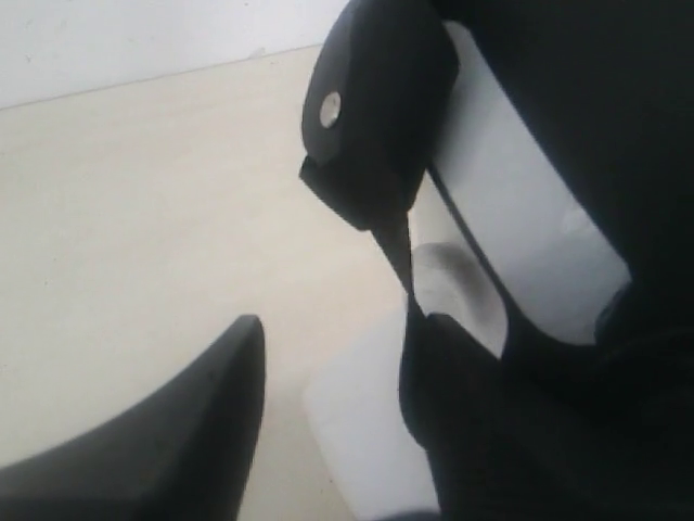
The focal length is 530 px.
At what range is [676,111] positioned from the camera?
76mm

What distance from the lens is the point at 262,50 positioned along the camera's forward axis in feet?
1.936

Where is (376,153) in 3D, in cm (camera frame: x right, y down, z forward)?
(0.7, -1.7, 10.9)

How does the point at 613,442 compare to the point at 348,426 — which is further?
the point at 348,426

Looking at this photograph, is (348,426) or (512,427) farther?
(348,426)

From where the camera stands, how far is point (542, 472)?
59 mm

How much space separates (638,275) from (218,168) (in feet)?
1.501

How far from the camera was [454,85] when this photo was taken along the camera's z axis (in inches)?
4.16

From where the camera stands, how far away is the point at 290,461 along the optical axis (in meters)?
0.364

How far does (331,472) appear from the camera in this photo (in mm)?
362

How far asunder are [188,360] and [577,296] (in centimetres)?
35.3

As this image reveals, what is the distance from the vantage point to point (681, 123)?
7.5 cm

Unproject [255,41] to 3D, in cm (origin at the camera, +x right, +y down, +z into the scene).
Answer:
(-9.6, -20.9, 57.6)

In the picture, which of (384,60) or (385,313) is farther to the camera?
(385,313)

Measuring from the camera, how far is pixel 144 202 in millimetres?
471

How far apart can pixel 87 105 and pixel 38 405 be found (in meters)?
0.297

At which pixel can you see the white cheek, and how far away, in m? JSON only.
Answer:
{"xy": [521, 218], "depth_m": 0.094}

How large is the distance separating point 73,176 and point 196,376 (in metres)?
0.454
